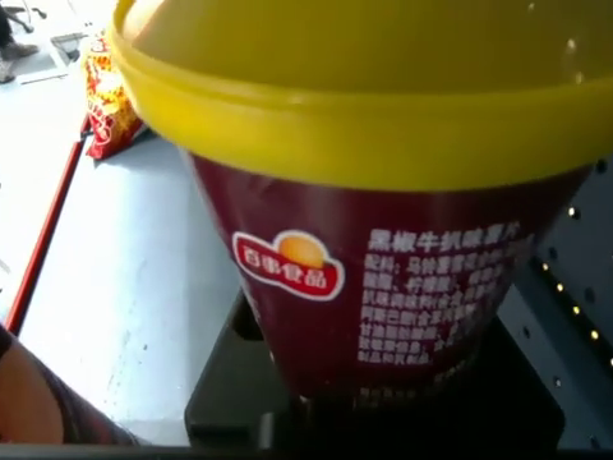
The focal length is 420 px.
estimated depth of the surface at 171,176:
14.3 in
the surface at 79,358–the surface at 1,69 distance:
114.5 in
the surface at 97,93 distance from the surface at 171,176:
4.6 in
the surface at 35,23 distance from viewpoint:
104.9 in
